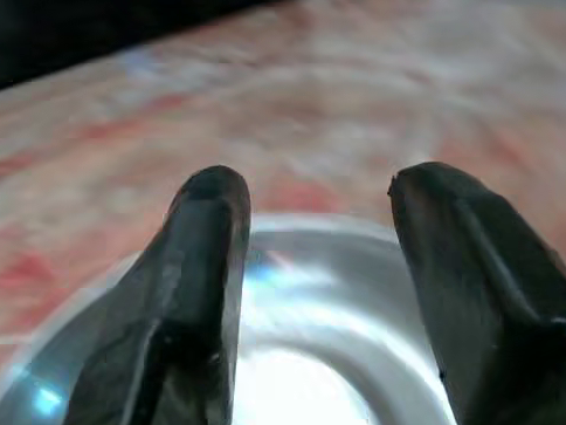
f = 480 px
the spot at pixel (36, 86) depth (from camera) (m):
0.742
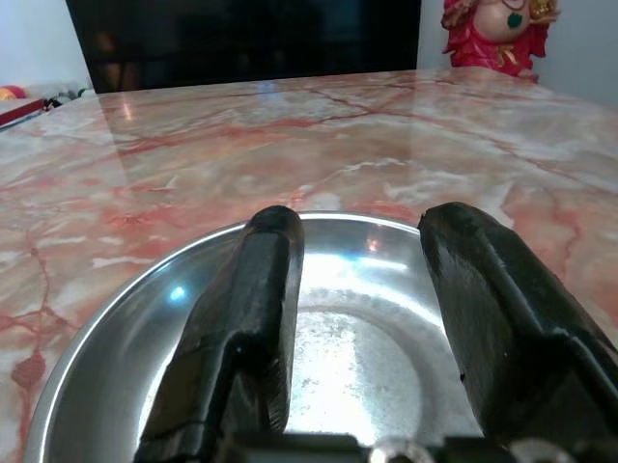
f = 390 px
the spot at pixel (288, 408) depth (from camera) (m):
0.079
